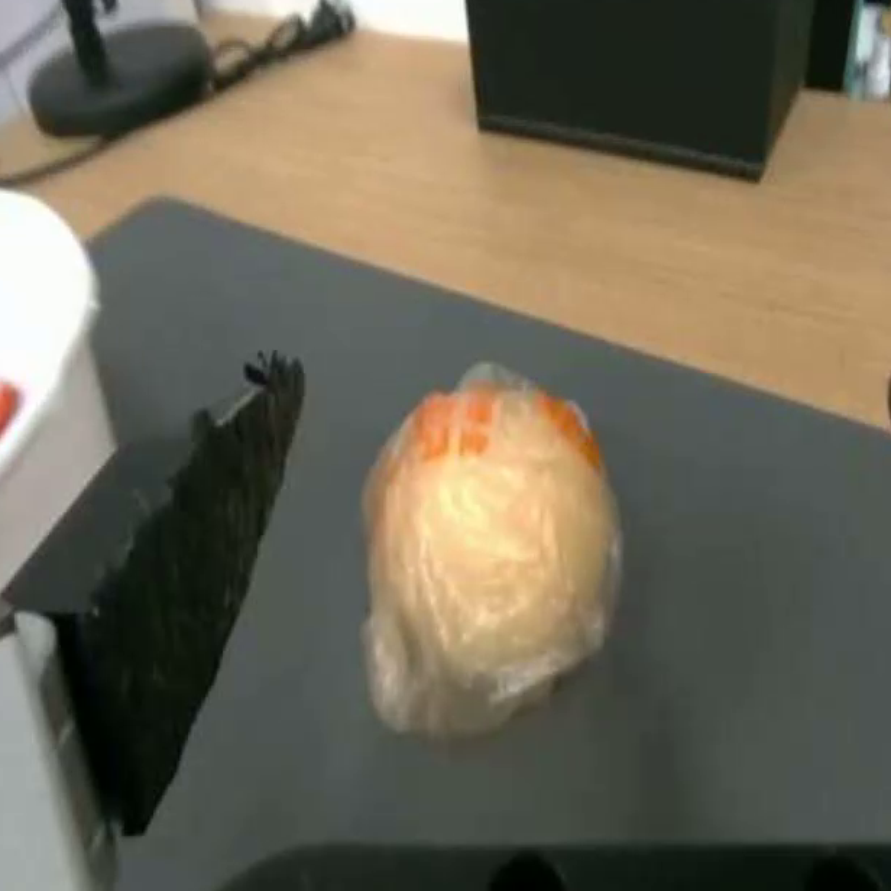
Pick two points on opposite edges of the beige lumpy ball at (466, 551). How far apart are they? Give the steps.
Physical size ≈ 8.0 cm
Opposite edges: (366, 550), (622, 553)
Size in the image = √((622 − 366)² + (553 − 550)²) = 256 px
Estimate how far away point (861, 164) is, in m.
0.43
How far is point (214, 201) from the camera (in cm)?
46.7
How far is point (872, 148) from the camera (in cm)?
43.8
